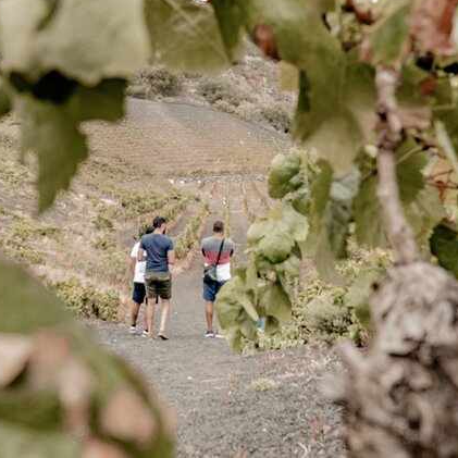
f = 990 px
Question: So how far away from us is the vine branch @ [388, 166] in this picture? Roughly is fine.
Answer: The vine branch @ [388, 166] sits about 1.11m away.

